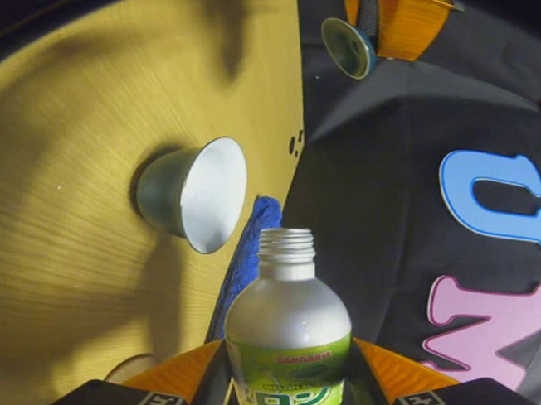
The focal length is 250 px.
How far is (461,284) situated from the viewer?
1.092ft

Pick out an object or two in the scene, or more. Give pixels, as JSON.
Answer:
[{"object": "water bottle", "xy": [288, 345]}, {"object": "open teacup", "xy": [195, 192]}, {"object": "wooden table", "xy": [30, 214]}]

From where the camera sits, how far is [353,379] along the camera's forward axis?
91mm

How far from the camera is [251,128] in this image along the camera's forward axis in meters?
0.30

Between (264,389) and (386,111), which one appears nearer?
(264,389)

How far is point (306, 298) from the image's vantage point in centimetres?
10.5

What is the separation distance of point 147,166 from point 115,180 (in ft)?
0.08

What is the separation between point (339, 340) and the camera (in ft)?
0.31

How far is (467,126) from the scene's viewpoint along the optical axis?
0.43 m

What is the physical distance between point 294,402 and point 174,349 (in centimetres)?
15.3

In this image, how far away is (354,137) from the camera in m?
0.61

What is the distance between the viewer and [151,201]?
12.3 centimetres

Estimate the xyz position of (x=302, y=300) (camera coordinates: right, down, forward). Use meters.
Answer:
(0.014, 0.049, 0.104)

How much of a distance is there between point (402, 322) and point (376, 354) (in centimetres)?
32.5

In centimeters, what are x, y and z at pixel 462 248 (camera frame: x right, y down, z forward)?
(37.1, 7.4, 37.1)

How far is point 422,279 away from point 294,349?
391mm

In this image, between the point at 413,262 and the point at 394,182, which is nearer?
the point at 413,262

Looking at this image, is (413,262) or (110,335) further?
(413,262)
